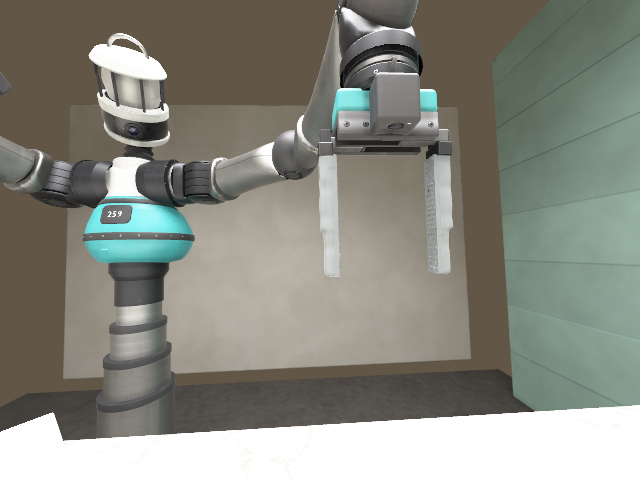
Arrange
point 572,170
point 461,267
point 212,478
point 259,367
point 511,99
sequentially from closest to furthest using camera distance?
point 212,478 < point 572,170 < point 511,99 < point 259,367 < point 461,267

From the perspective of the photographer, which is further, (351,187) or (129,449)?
(351,187)

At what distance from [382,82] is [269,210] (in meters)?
1.949

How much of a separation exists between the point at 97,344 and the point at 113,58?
2.355m

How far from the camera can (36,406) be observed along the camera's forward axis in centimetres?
157.8

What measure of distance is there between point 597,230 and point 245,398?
2161 mm

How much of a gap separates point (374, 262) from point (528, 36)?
5.630 feet

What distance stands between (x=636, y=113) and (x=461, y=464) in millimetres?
1504

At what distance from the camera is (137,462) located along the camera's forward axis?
9.75 inches

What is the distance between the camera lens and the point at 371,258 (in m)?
2.070

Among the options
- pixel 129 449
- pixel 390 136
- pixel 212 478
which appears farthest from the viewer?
pixel 129 449

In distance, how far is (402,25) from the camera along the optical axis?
202mm

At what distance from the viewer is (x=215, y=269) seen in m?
2.001

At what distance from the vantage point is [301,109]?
82.92 inches

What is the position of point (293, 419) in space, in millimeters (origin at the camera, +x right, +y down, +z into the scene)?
(-156, 1060, 1394)

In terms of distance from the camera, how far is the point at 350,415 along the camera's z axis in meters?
1.416

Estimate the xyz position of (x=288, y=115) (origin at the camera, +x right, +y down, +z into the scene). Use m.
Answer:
(-0.280, -1.106, 2.098)

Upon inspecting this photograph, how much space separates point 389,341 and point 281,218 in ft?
4.645

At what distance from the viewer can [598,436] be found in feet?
0.873

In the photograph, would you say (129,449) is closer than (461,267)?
Yes

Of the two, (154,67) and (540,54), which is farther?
(540,54)

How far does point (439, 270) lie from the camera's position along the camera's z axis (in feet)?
0.634

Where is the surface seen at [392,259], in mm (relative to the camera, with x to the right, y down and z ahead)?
(638, 172, 2078)
